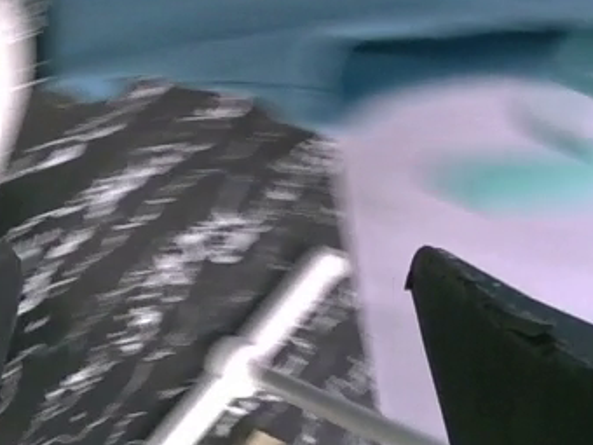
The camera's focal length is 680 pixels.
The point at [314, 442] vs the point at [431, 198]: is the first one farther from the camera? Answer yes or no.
yes

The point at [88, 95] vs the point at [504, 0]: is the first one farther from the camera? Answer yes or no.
yes

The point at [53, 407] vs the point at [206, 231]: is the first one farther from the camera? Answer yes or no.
no

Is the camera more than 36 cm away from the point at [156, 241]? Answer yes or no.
yes

